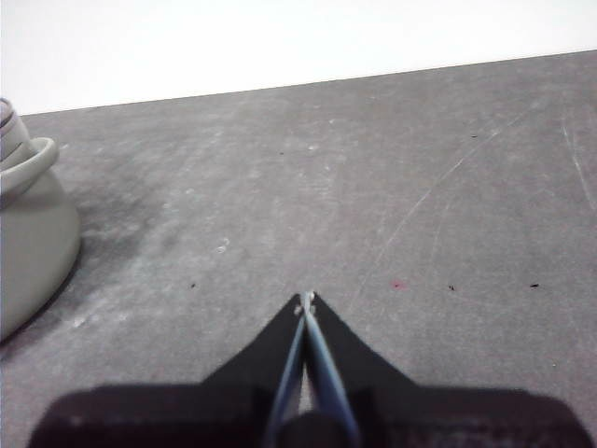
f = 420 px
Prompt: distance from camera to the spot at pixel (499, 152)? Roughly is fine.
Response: 43 centimetres

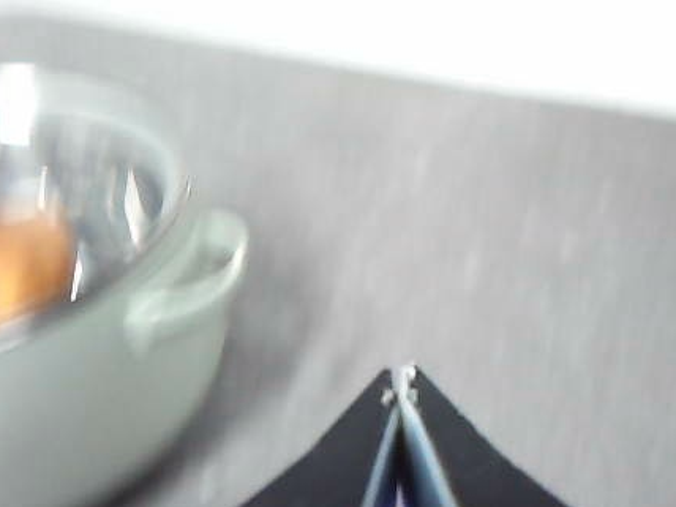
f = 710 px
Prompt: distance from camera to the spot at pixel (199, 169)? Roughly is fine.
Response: 65 centimetres

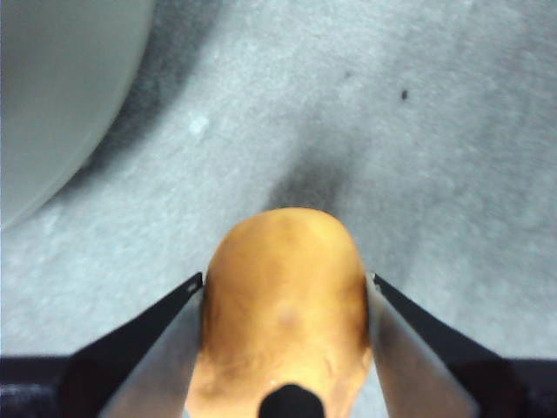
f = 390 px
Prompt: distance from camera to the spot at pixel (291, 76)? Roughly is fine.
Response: 17 centimetres

